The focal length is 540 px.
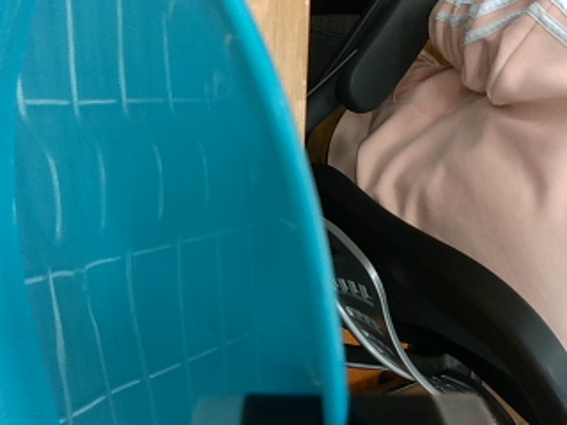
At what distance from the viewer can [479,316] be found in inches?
16.31

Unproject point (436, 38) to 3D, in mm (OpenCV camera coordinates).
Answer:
(171, -206, 646)

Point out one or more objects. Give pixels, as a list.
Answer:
- plate (142, 213)

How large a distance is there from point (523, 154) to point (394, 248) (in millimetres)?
148

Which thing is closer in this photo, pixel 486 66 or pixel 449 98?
pixel 486 66

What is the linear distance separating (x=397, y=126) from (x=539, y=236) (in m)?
0.263

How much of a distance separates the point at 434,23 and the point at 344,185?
223 mm

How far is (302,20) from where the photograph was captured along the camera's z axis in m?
0.420

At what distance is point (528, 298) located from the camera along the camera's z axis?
489mm

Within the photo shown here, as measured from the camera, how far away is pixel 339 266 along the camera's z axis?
0.640 m

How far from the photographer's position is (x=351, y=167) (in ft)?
2.335

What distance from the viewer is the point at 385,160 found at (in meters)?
0.670

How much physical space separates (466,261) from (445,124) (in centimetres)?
24.5

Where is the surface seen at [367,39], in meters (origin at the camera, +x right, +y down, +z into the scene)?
(0.085, -0.196, 0.619)

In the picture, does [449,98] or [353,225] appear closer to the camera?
[353,225]

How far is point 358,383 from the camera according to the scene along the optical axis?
1.591 metres

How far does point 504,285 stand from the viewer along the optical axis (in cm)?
41.1

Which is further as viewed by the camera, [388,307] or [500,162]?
[388,307]
